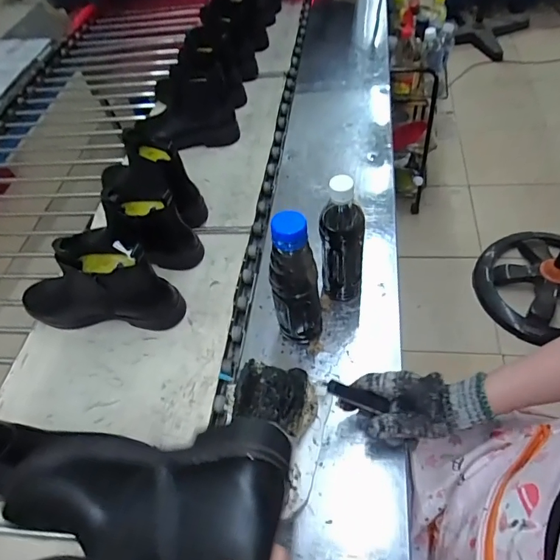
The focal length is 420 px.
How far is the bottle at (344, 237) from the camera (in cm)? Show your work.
Endpoints: (341, 174), (341, 301)
Real size ≈ 17.5 cm
Apparent size = 301 - 174 = 127 px
Distance from the camera = focal length * real size / apparent size = 420 * 17.5 / 127 = 57.9 cm
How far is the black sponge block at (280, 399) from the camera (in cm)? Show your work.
Endpoints: (235, 384), (316, 412)
Real size ≈ 10.7 cm
Apparent size = sqrt((316 - 235)^2 + (412 - 384)^2) = 86 px
Distance from the camera = focal length * real size / apparent size = 420 * 10.7 / 86 = 52.3 cm
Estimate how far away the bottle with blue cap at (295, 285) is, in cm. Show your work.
Endpoints: (286, 210), (300, 343)
Real size ≈ 17.3 cm
Apparent size = sqrt((300 - 286)^2 + (343 - 210)^2) = 134 px
Distance from the camera = focal length * real size / apparent size = 420 * 17.3 / 134 = 54.2 cm
